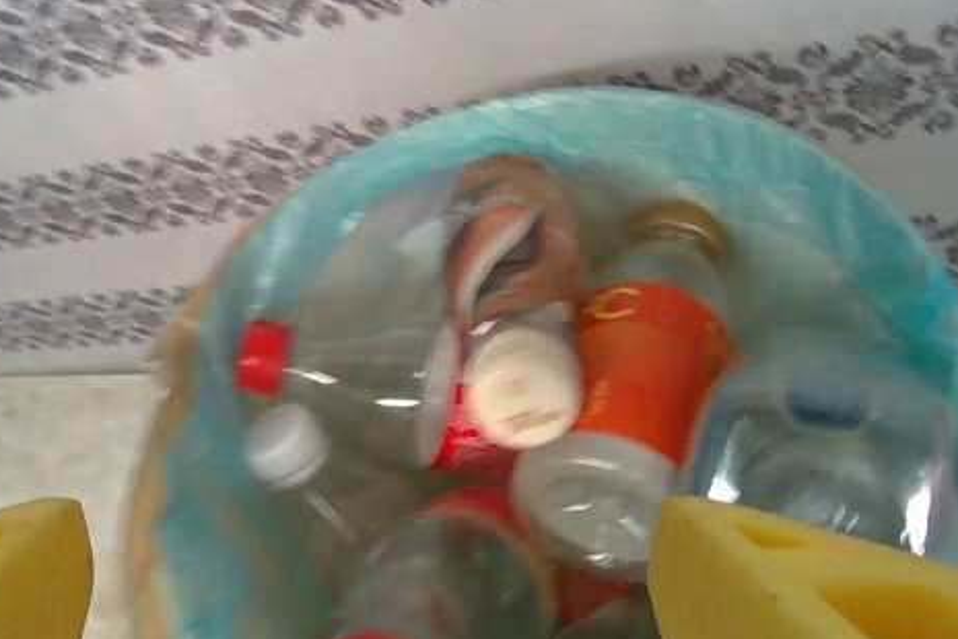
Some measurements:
Only counting the approach direction, the bottle at <592, 489> is forward of the fingertip plane by 11.5 cm.
In the photo, the bottle at <592, 489> is found to the right of the gripper.
